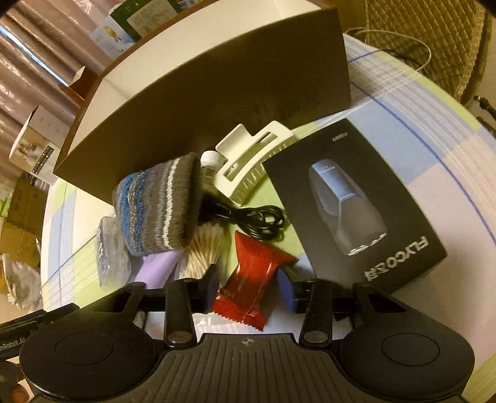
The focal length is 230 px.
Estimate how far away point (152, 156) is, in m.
0.231
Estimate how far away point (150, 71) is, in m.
0.342
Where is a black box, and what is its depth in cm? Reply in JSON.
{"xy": [360, 227], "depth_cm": 12.6}
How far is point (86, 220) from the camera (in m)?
0.347
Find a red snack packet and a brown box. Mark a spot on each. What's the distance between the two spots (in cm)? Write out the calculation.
Red snack packet: pixel (238, 300), depth ≈ 15.9 cm
Brown box: pixel (285, 70), depth ≈ 16.4 cm
Difference across the image ≈ 18.4 cm
Depth difference = 16.4 - 15.9 = 0.5 cm
Total distance = sqrt(difference across the image^2 + depth difference^2) = sqrt(18.4^2 + 0.5^2) = 18.4 cm
